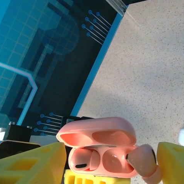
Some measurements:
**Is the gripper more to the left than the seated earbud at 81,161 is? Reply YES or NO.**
NO

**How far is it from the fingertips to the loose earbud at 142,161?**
2.1 centimeters

